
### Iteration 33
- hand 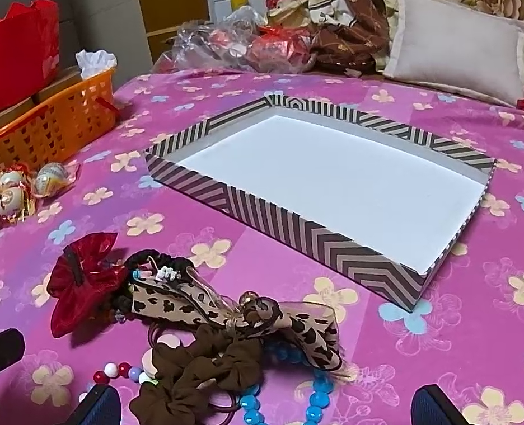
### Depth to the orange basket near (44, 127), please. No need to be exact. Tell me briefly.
Its depth is about 471 mm.

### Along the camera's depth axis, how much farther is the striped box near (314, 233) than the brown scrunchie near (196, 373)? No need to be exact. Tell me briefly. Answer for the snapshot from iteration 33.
The striped box near (314, 233) is farther by 79 mm.

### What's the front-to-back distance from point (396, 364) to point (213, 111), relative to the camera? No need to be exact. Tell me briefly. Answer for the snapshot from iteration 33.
Looks like 413 mm.


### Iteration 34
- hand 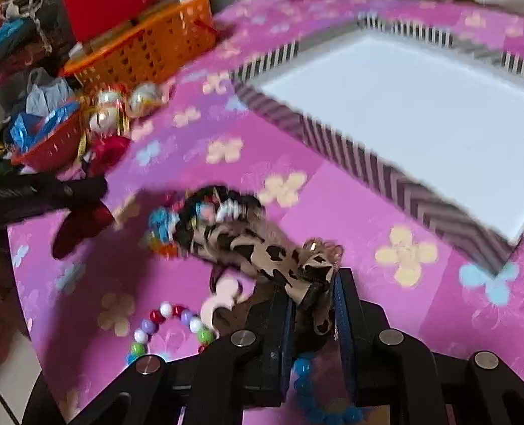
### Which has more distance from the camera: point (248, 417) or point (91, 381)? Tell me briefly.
Point (91, 381) is deeper.

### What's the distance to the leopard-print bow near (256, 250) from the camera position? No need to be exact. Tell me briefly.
Its depth is about 164 mm.


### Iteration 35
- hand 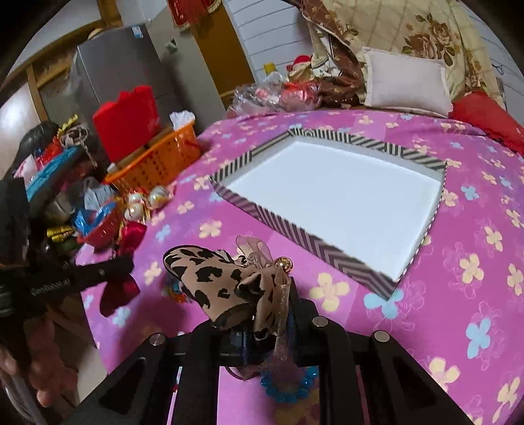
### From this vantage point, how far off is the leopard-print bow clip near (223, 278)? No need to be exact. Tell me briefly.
It's about 81 mm away.

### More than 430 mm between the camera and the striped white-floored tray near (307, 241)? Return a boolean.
false


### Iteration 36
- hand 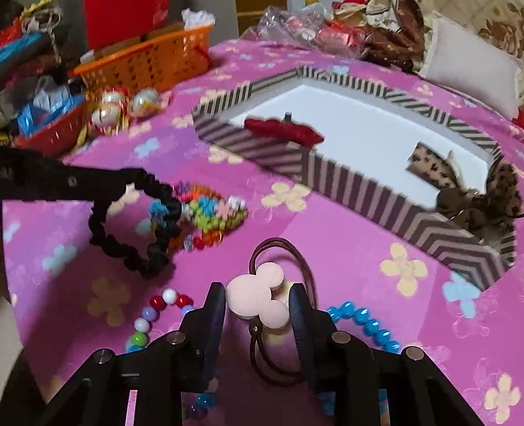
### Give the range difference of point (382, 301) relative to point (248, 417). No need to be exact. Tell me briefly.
40 mm more distance.


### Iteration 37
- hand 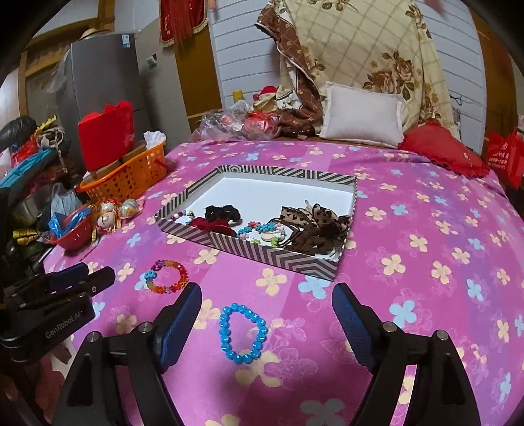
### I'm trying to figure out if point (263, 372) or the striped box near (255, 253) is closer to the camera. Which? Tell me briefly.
Looks like point (263, 372).

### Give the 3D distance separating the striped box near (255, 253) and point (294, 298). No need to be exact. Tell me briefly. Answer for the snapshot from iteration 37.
Roughly 75 mm.

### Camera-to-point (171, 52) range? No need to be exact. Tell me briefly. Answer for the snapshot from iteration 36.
404 mm.

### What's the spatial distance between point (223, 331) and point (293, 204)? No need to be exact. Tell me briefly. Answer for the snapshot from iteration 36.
It's about 109 mm.

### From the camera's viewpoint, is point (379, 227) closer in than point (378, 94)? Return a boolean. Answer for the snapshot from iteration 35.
true

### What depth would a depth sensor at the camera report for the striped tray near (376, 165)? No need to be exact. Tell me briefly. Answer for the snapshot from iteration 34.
Roughly 178 mm from the viewpoint.

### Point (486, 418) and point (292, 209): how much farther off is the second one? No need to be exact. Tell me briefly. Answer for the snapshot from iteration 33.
Point (292, 209) is 176 mm farther back.

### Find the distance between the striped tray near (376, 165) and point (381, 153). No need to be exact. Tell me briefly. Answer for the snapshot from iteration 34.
I'd say 57 mm.

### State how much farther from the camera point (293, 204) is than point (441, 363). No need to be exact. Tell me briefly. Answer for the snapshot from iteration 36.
95 mm, approximately.

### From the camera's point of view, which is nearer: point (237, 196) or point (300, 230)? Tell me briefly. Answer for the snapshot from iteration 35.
Point (300, 230), by the look of it.

